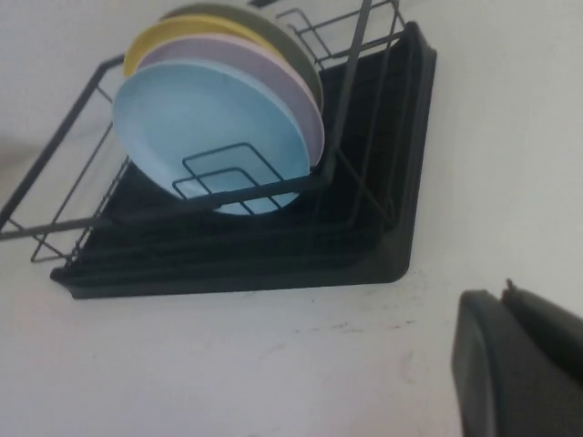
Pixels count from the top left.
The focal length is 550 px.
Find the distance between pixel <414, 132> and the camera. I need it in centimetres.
Depth: 50.2 centimetres.
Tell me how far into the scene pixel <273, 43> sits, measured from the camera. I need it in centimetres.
It's roughly 46.3 centimetres from the lens.
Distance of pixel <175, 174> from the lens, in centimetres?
56.0 centimetres.
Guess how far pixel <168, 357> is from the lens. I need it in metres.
Roughly 0.525 metres.
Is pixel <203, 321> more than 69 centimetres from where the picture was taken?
No.
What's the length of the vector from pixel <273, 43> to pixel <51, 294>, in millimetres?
They're about 453 millimetres apart.
